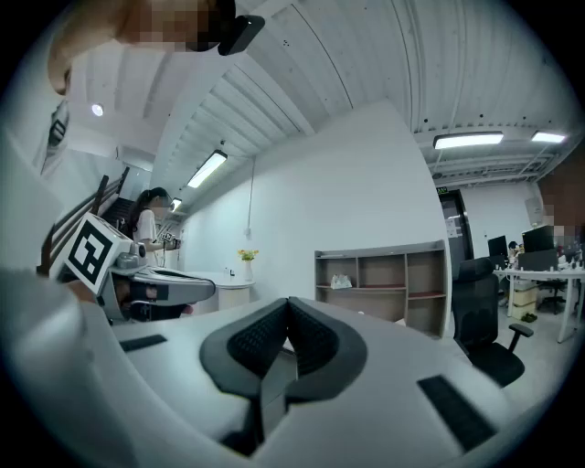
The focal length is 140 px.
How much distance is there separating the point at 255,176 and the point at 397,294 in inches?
80.50

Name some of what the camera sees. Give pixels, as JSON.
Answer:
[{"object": "office chair", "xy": [494, 314]}]

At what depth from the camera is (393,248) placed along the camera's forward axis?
817mm

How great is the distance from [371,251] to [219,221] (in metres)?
2.281

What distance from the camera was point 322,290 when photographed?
1.075 m

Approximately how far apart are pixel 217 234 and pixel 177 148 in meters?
1.567

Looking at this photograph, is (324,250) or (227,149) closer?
(324,250)

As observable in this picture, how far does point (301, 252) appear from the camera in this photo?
1.247m

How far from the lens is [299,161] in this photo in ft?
4.767

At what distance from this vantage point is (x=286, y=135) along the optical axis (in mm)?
1673

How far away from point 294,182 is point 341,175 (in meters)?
0.503

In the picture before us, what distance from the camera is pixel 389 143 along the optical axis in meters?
0.911

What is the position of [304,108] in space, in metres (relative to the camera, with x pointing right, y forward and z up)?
(0.153, 1.255, 1.406)

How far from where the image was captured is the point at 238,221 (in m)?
1.906

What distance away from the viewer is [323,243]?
1144 millimetres

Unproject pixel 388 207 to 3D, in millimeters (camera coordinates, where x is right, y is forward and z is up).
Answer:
(715, 885, 178)

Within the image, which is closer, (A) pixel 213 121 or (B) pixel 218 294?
(B) pixel 218 294
